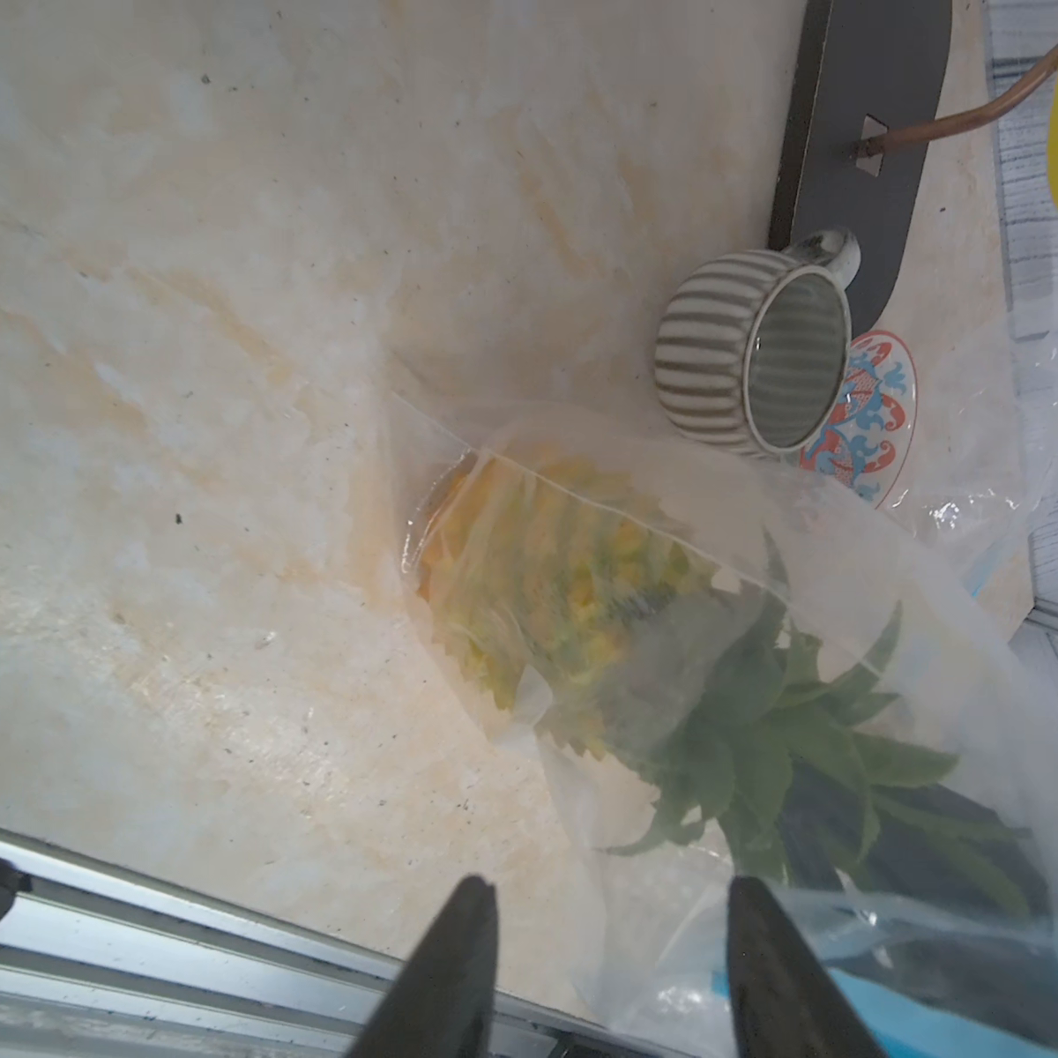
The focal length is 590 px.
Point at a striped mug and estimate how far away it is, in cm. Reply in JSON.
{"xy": [741, 358], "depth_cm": 28.2}
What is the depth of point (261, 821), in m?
0.294
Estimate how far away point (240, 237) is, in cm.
22.2
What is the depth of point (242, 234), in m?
0.222
